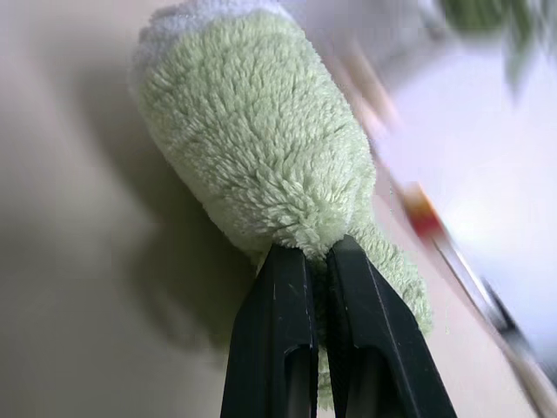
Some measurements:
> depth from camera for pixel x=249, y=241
It's roughly 3.3 in from the lens.
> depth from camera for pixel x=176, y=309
It's roughly 3.7 in from the lens.
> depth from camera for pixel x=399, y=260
It's roughly 4.2 in from the lens.
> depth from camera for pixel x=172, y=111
It's roughly 3.3 in from the lens.
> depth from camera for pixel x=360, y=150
It's roughly 3.7 in from the lens.
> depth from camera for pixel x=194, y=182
It's roughly 3.5 in from the lens.
